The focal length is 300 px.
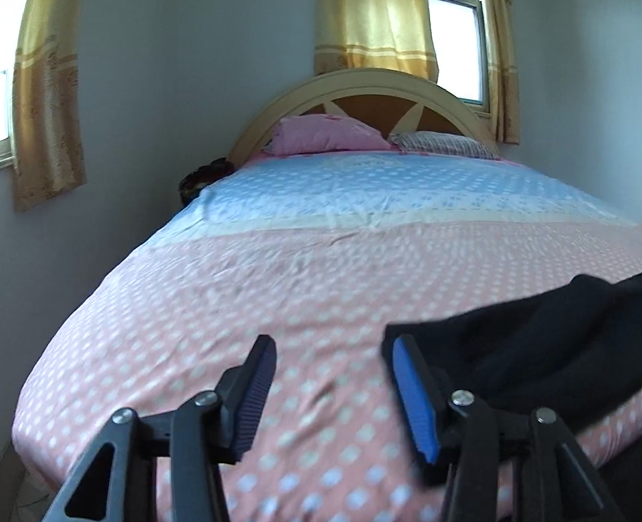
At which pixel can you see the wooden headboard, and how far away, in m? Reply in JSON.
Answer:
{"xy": [365, 93], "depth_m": 1.646}

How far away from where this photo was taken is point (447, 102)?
1.66m

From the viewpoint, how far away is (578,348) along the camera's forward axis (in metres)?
0.15

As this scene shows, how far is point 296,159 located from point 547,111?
212.1cm

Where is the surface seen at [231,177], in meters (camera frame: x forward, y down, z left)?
(1.077, -0.326, 0.350)

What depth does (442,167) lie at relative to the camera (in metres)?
1.03

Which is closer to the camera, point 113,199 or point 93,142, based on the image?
point 93,142

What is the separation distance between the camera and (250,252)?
392 millimetres

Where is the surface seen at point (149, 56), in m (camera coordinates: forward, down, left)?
(1.279, -1.283, 1.089)

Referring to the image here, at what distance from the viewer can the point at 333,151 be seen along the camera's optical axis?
1399 mm

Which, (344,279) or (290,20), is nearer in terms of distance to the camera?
(344,279)

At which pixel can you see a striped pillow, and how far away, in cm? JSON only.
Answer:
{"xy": [442, 144], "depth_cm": 151.1}

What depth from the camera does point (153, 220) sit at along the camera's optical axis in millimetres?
1571

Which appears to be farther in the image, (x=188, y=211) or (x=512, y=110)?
(x=512, y=110)

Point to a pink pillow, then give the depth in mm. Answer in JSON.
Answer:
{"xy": [327, 139], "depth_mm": 1375}

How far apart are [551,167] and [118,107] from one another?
307.7cm

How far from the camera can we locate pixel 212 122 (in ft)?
5.60

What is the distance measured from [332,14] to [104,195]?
170.3 cm

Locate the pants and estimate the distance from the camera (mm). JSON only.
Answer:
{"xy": [558, 343], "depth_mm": 163}

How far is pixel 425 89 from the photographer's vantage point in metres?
1.62

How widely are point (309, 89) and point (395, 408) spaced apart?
188.3 cm
